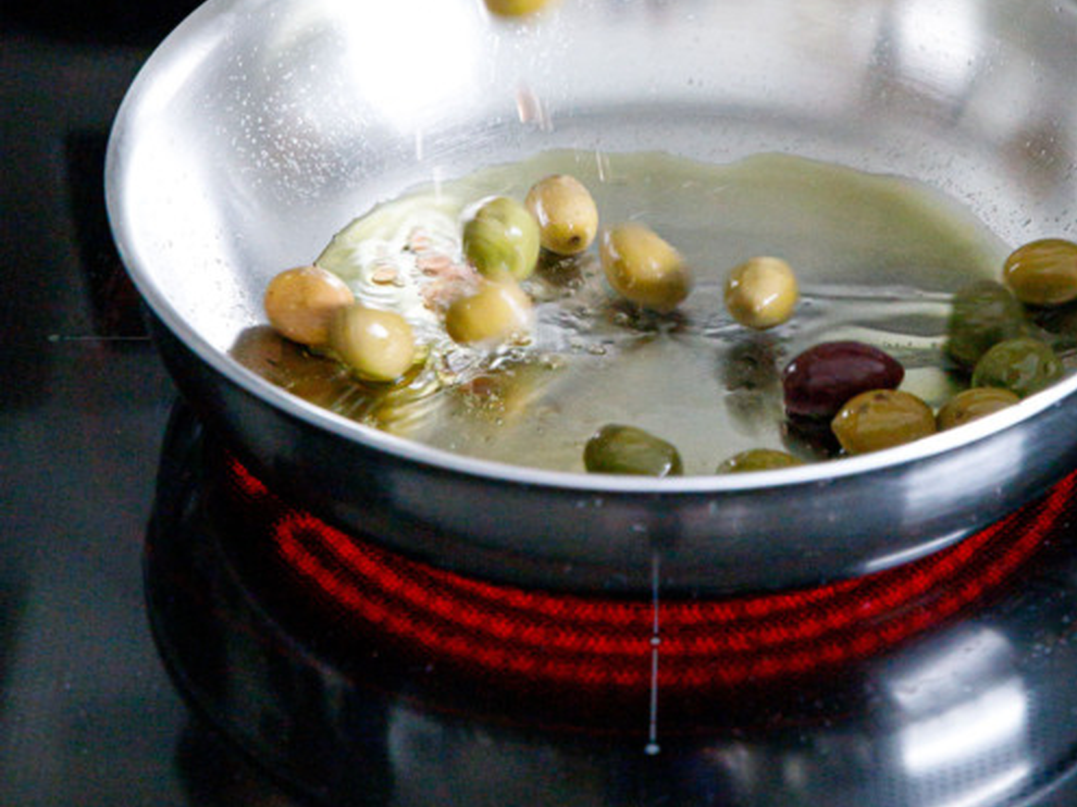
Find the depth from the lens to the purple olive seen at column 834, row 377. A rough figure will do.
64 cm
